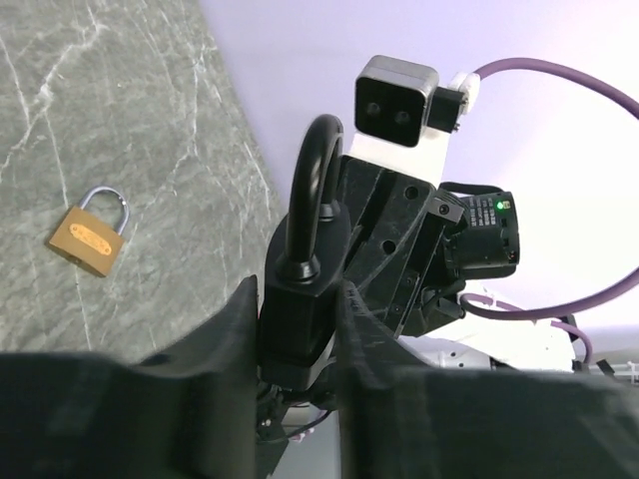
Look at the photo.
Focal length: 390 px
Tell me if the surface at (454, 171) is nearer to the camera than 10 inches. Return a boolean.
false
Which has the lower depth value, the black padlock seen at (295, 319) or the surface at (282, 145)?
the black padlock seen at (295, 319)
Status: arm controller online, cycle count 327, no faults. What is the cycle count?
327
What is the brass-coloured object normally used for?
Locking things securely
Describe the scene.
A dark gripper is in front of a grey marble-look surface, with a black padlock between its fingers. A brass-coloured padlock with a silver shackle lies on the surface. Black robotic equipment and a purple cable are on the right, against a pale background.
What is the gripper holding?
A black padlock
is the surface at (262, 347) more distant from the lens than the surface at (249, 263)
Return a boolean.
false
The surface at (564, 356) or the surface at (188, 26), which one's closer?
the surface at (564, 356)
